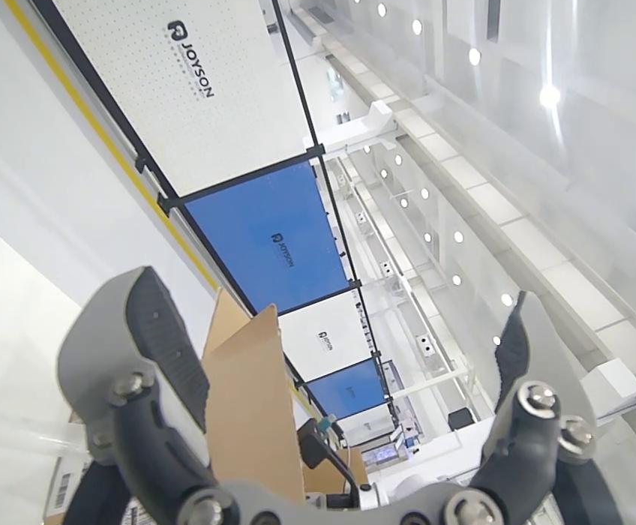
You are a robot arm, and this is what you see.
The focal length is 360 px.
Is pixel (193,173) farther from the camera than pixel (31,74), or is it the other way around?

Pixel (193,173).

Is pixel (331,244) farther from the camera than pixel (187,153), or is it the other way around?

Pixel (331,244).

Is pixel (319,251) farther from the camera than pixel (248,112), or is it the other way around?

Pixel (319,251).

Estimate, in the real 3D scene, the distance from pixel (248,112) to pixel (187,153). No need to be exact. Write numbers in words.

Forty-nine centimetres.

